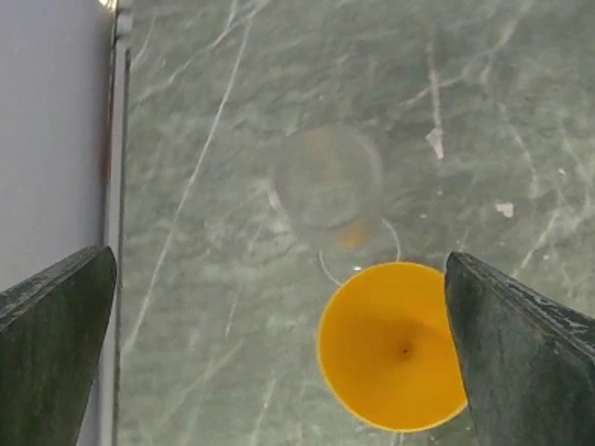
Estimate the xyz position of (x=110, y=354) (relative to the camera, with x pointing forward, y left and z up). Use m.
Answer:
(0.506, 0.159, -0.111)

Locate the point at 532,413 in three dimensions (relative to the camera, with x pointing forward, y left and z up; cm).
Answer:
(9.8, -3.8, -3.1)

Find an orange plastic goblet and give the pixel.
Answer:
(392, 345)

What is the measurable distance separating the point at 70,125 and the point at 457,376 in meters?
0.39

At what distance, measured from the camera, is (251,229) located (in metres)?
0.50

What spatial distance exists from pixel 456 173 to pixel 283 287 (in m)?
0.17

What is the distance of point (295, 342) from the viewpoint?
47.7 cm

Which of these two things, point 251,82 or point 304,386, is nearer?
point 304,386

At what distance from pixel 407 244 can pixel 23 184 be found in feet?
0.99

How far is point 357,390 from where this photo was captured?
12.49 inches

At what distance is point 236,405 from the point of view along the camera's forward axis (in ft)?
1.56

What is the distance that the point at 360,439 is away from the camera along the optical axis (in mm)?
454

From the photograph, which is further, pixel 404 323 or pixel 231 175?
pixel 231 175

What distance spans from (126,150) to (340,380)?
326mm

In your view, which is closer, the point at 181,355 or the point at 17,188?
the point at 17,188

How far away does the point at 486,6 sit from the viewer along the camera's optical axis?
1.667ft

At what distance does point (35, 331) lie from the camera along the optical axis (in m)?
0.10

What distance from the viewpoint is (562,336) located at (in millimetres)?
92
